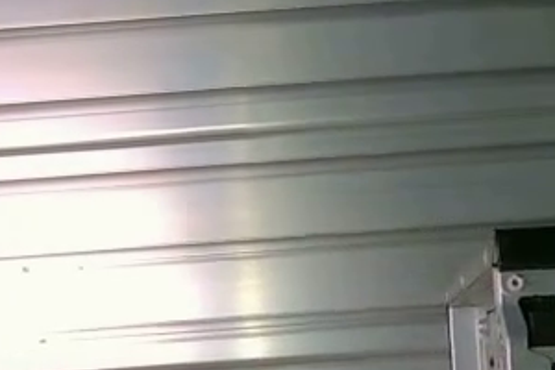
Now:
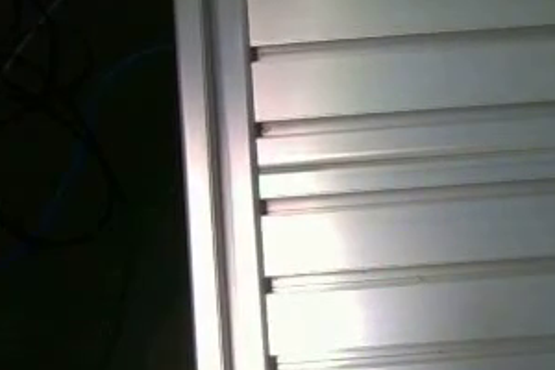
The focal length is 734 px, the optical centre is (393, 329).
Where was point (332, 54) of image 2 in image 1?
out of view
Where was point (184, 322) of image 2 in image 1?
hidden
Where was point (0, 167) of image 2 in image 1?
out of view
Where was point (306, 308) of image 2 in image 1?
out of view
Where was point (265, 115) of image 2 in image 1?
out of view
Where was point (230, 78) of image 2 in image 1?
out of view
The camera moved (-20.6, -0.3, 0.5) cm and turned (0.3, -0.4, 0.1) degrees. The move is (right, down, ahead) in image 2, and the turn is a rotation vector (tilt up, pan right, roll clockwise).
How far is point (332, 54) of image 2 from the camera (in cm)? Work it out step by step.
Match in image 1: out of view, so can't triangulate
Depth: about 37.5 cm
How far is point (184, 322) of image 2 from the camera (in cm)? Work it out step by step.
Match in image 1: hidden, so can't triangulate
Depth: about 120.2 cm
